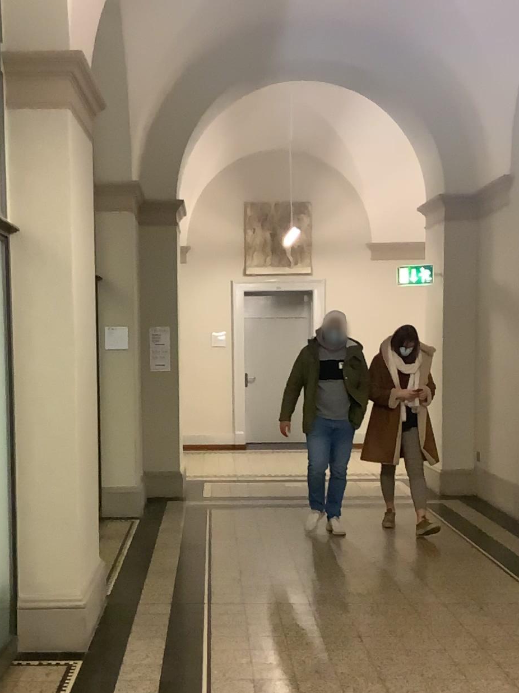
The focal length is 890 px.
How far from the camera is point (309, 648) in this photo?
450 centimetres

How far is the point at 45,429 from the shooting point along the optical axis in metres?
4.54

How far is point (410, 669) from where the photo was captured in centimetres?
424

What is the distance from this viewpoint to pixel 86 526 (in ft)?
16.0

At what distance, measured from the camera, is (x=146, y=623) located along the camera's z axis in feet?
16.0

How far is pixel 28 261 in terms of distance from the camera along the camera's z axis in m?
4.46

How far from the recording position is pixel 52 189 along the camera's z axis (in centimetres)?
463

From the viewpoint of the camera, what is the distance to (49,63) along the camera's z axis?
15.1 feet
